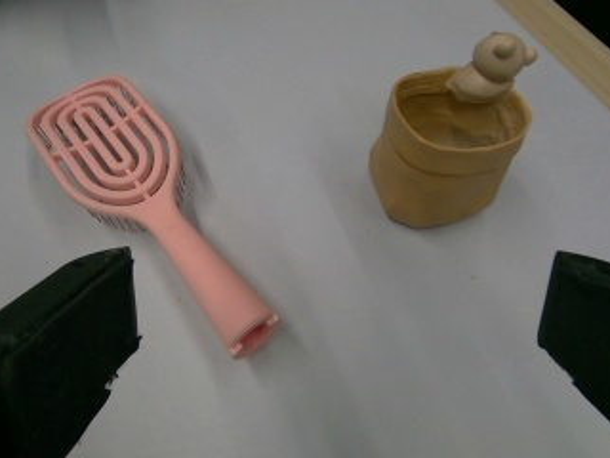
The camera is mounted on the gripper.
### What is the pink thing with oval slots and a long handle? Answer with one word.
Hairbrush

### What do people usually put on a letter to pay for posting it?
A postage stamp

### Kindly provide the distance between the point at x=475, y=111 and the pink plastic vented hairbrush located at x=140, y=187. A rough figure will do. Say it as you would aloud.
twenty-one centimetres

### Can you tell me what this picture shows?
A pink vented hairbrush and a tan sack-shaped pot with a little animal figure on its rim sit on a pale surface, with dark gripper fingers at the edges.

### Report the depth value at the pink plastic vented hairbrush located at x=140, y=187. A rough figure will do. Say it as you would aloud.
twenty-four centimetres

### depth of the point at x=296, y=193
A rough figure will do. Say it as you would aloud.
twenty-eight centimetres

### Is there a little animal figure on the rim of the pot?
Yes, a small animal figure sits on the pot's rim.

